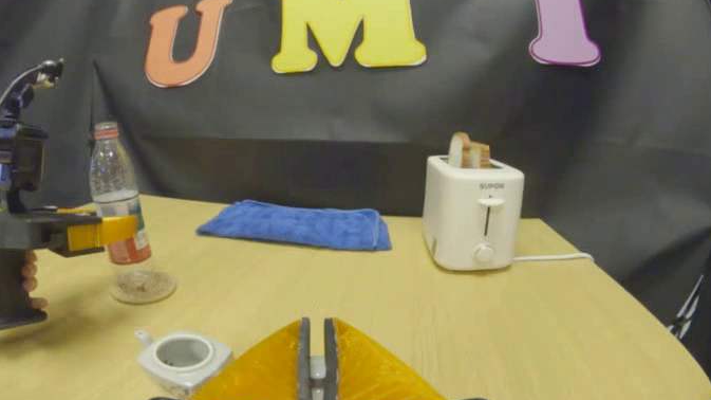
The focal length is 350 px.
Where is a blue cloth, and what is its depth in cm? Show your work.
Pixel: (345, 230)
Opposite edges: (213, 218), (388, 232)
Apparent size = √((388 - 213)² + (232 - 218)²) = 176 px
Physical size ≈ 35.7 cm
Distance = focal length · physical size / apparent size = 350 · 35.7 / 176 = 71.0 cm
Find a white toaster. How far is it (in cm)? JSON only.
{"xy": [472, 195], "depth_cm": 43.7}
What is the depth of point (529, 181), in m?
0.63
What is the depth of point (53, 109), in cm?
101.3
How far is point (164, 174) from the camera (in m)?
1.03
